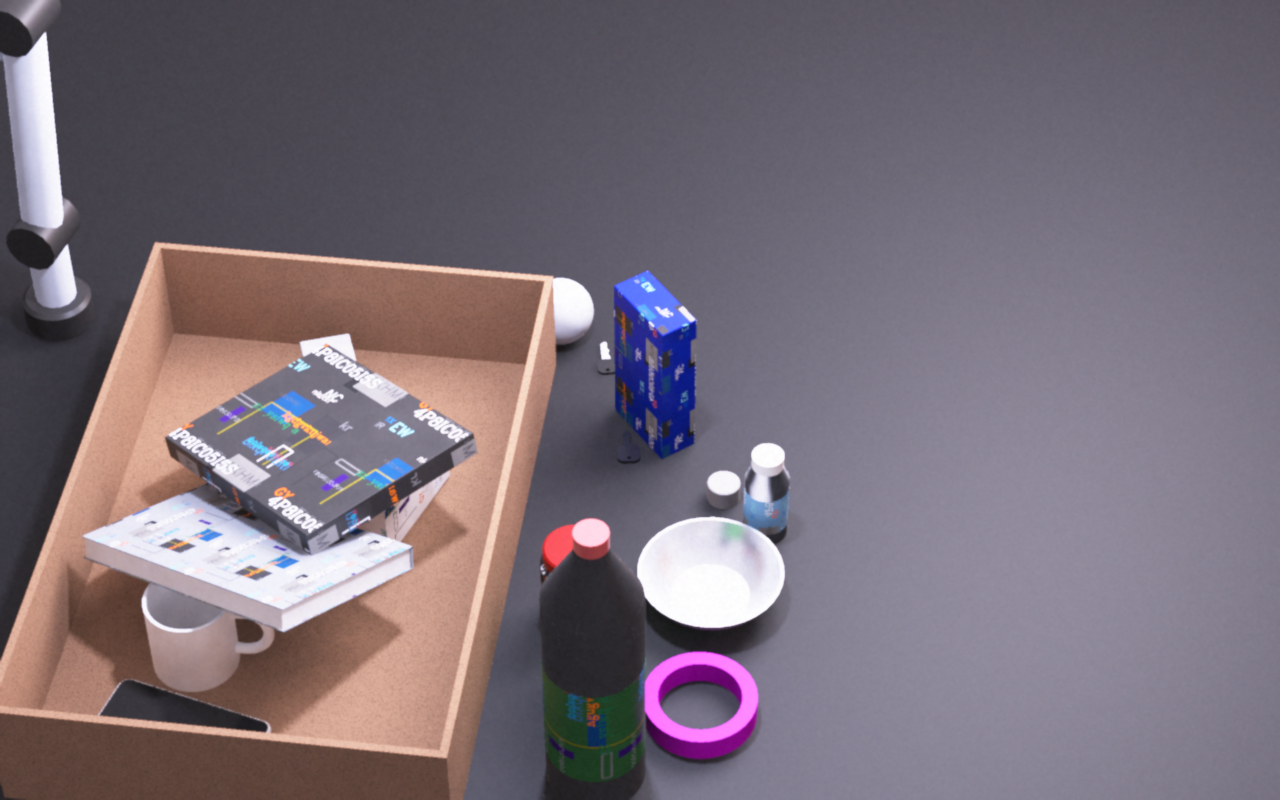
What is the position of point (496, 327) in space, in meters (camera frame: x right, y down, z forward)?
(-0.143, -0.072, 2.909)

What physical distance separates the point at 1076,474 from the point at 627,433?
1.443ft

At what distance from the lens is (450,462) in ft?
8.783

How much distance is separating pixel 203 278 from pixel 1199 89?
1136mm

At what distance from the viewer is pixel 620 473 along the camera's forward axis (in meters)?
2.837

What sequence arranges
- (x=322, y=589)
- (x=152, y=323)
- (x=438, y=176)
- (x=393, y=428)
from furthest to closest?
(x=438, y=176), (x=152, y=323), (x=393, y=428), (x=322, y=589)

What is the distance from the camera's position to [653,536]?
9.115 feet

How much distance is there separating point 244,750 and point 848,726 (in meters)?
0.542

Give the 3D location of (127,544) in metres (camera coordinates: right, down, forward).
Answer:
(-0.461, 0.130, 2.626)

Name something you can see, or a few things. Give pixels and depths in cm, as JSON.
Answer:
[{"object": "key", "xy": [605, 362], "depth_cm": 294.2}, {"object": "cylinder", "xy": [723, 490], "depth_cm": 279.0}]

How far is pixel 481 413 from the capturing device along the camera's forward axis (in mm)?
2891

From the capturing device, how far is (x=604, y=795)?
2.536m

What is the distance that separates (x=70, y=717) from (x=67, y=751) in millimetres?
45

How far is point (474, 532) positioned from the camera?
2.778 m

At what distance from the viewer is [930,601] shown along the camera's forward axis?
2720 mm

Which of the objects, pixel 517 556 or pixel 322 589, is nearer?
pixel 322 589

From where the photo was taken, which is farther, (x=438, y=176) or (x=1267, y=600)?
(x=438, y=176)

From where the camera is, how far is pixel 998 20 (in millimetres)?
3343
